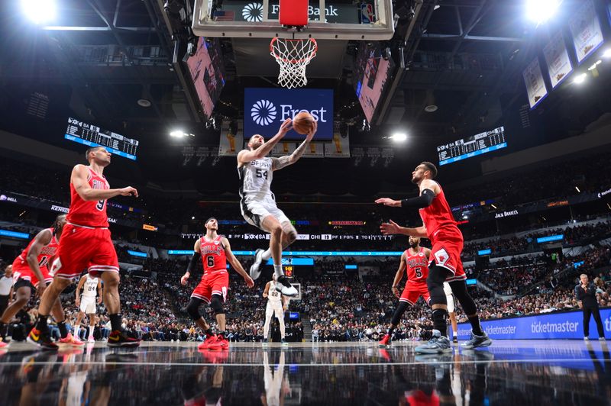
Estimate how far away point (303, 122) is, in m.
4.375
